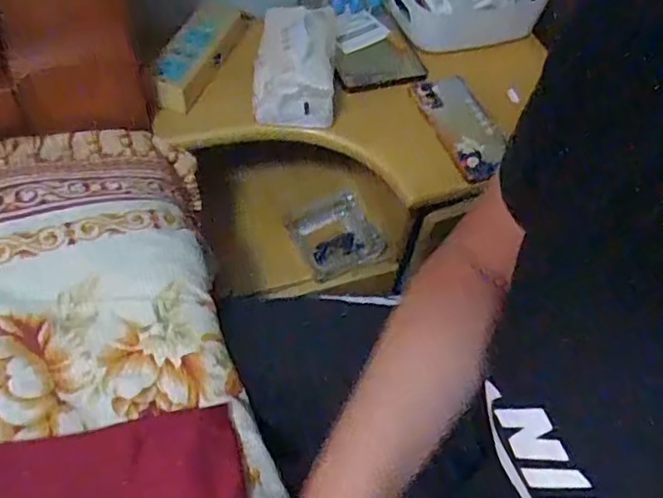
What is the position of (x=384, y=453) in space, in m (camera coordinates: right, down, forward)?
(0.032, 0.122, 0.360)

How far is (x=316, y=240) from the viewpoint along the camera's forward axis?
0.796 meters

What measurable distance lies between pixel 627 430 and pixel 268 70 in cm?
53.8

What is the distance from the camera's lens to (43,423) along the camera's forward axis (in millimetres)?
453

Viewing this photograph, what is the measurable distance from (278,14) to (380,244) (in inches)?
12.47

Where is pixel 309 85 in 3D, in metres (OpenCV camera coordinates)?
(-0.025, -0.182, 0.665)

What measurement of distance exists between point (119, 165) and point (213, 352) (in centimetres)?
23.1

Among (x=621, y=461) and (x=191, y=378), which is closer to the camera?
(x=621, y=461)

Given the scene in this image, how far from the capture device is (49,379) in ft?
1.535

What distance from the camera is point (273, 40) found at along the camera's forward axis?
0.689 meters

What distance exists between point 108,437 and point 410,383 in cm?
22.9

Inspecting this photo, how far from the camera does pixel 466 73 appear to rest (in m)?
0.825

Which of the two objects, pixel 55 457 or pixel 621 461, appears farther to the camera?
pixel 55 457

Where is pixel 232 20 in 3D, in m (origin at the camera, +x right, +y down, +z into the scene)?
(-0.131, -0.304, 0.788)

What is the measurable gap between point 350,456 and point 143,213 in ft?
1.018

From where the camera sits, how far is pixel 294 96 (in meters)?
0.670

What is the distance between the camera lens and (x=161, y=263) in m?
0.527

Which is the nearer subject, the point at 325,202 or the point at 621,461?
the point at 621,461

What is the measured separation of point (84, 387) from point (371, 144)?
52.8 cm

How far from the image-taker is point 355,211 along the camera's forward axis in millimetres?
820

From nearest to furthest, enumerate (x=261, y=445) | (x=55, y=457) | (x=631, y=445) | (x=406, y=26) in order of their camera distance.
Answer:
(x=631, y=445) < (x=55, y=457) < (x=261, y=445) < (x=406, y=26)

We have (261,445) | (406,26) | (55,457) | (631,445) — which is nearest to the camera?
(631,445)

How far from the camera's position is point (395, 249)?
0.811 meters
